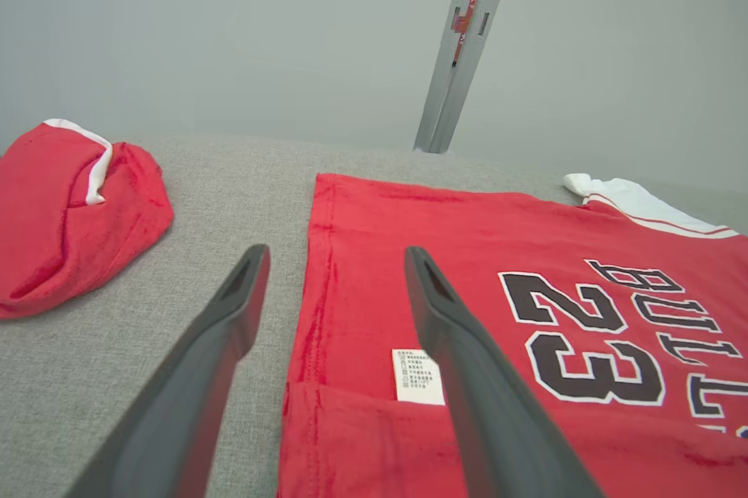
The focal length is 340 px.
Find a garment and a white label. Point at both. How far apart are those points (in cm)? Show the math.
Garment: pixel (66, 213), depth ≈ 21.6 cm
White label: pixel (417, 374), depth ≈ 18.8 cm
Gap across the image ≈ 23.9 cm
Depth gap = 21.6 - 18.8 = 2.8 cm
Total distance = √(gap across the image² + depth gap²) = √(23.9² + 2.8²) = 24.1 cm
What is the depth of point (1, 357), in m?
0.181
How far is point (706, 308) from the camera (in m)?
0.241
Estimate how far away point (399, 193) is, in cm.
31.4
